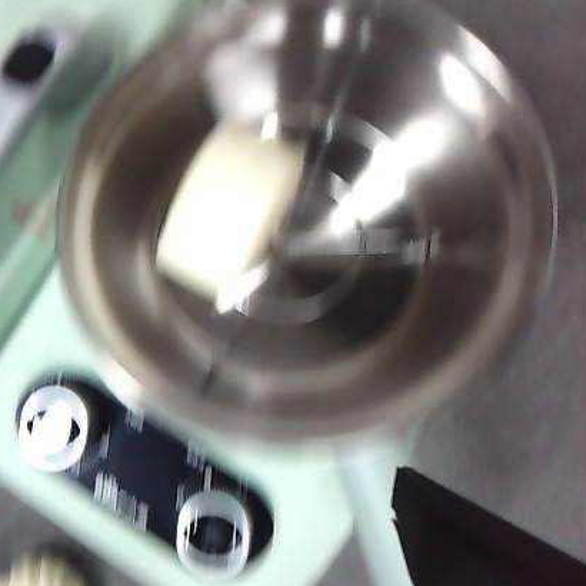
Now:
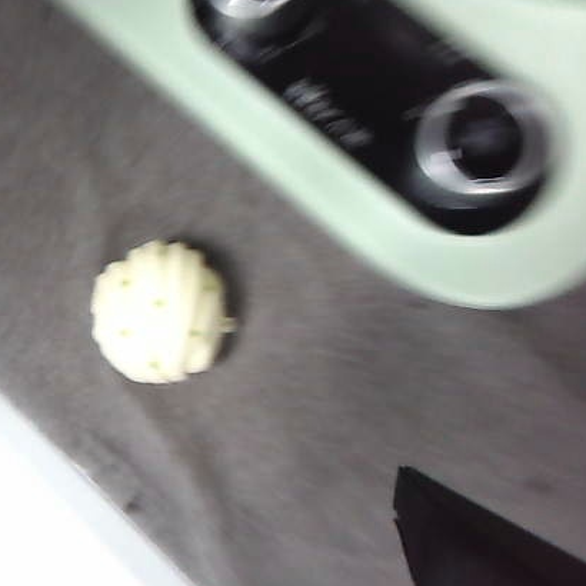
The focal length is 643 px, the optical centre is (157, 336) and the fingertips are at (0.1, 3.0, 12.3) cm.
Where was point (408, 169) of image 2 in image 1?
[176, 539]
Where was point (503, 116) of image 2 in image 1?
[222, 519]
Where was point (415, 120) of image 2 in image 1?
[177, 513]
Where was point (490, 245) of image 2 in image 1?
out of view
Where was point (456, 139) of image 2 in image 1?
[195, 533]
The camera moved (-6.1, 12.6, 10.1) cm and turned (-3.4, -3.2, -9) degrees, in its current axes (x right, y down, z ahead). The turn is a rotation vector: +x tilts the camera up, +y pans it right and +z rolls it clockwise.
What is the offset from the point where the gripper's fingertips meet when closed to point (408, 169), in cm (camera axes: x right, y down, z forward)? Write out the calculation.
Same point in image 1: (176, 539)
Lens distortion: small
Without the rotation = (176, 539) rotated by (3.4, 3.2, 9) degrees = (183, 501)
Parallax in y = 501 - 169 = 332 px
Pixels from centre = 501 - 336 = 165 px
Depth = (focal length * move down - pixels from centre * move ahead) / parallax = (643 * 12.6 - 165 * 10.1) / 332 = (8101.8 - 1666.5) / 332 = 6435.3 / 332 = 19.4 cm
Right of the camera = (x - centre x) * depth / focal length = (408 - 157) * 19.4 / 643 = 7.6 cm
Down from the camera = (y - centre y) * depth / focal length = (169 - 336) * 19.4 / 643 = -5.0 cm
From the fingertips = (right, down, depth) - fingertips = (7.6, -5.0, 19.4) - (0.1, 3.0, 12.3) = (7.5, -8.0, 7.1) cm
If I closed now, would that point be between the fingertips? no
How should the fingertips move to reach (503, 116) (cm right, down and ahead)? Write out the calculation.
Same point in image 1: (222, 519)
Lens distortion: small
Without the rotation = (222, 519) rotated by (3.4, 3.2, 9) degrees = (231, 490)
Parallax in y = 490 - 116 = 374 px
Pixels from centre = 490 - 336 = 154 px
Depth = (focal length * move down - pixels from centre * move ahead) / parallax = (643 * 12.6 - 154 * 10.1) / 374 = (8101.8 - 1555.4) / 374 = 6546.4 / 374 = 17.5 cm
Right of the camera = (x - centre x) * depth / focal length = (503 - 157) * 17.5 / 643 = 9.4 cm
Down from the camera = (y - centre y) * depth / focal length = (116 - 336) * 17.5 / 643 = -6.0 cm
From the fingertips = (right, down, depth) - fingertips = (9.4, -6.0, 17.5) - (0.1, 3.0, 12.3) = (9.3, -9.0, 5.2) cm
If I closed now, would that point be between the fingertips? no
